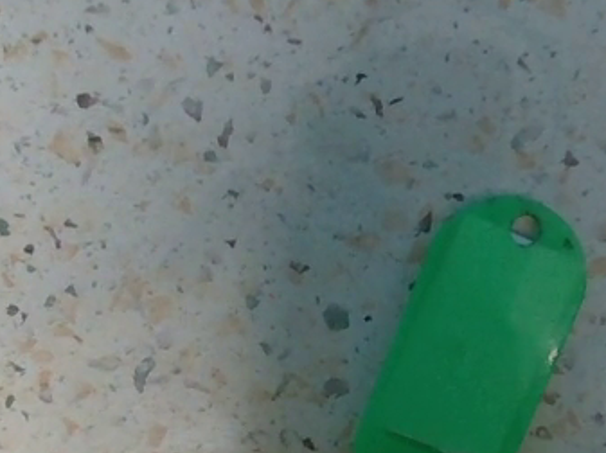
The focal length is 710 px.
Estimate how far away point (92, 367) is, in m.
0.097
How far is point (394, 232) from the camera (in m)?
0.093
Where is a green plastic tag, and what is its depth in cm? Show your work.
Position in the image: (499, 293)
Opposite edges: (397, 333), (542, 391)
Span in the image = sqrt((542 - 397)**2 + (391 - 333)**2) = 156 px
True span ~ 2.1 cm
Distance = focal length * true span / span in the image = 710 * 2.1 / 156 = 9.6 cm
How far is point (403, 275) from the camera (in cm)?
9.4
